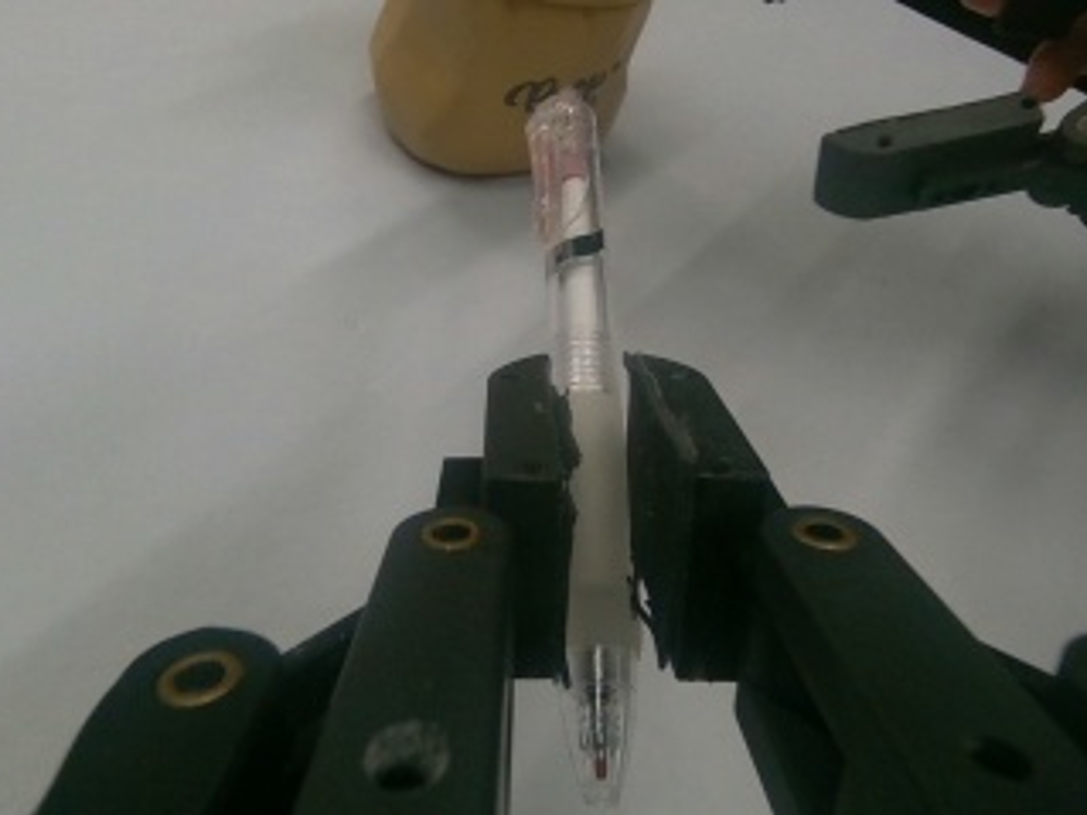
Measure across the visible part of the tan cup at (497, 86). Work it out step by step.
Actual span ≈ 7.8 cm
Edge pixels: (376, 86), (625, 86)
Apparent span = 625 − 376 = 249 px
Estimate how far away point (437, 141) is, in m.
0.227
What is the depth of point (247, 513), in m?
0.158
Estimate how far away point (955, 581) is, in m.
0.187
